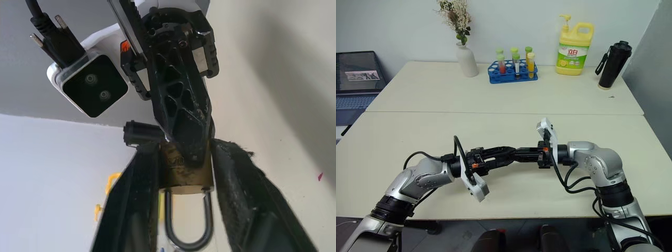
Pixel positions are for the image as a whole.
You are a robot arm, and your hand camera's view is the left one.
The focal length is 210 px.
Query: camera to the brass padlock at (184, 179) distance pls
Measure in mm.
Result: 84 millimetres
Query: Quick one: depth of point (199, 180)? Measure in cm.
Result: 8.4 centimetres
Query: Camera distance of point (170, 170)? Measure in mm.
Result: 86 millimetres
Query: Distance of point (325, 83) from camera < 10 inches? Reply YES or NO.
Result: YES
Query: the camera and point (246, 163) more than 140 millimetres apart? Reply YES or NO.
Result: NO
